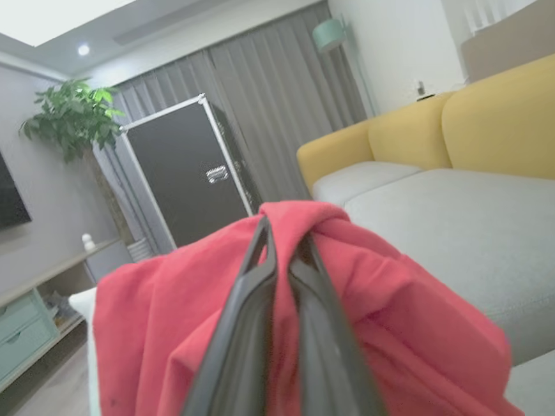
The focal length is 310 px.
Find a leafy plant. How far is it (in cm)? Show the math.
Location: (73, 123)
Endpoints: (26, 135), (111, 106)
Span in the image = √((111 − 26)² + (135 − 106)²) = 90 px
True span ≈ 74.3 cm
Depth = focal length × true span ÷ span in the image = 310 × 74.3 ÷ 90 = 255.9 cm
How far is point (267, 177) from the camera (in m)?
3.575
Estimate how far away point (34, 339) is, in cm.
160.3
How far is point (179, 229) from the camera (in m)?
2.519
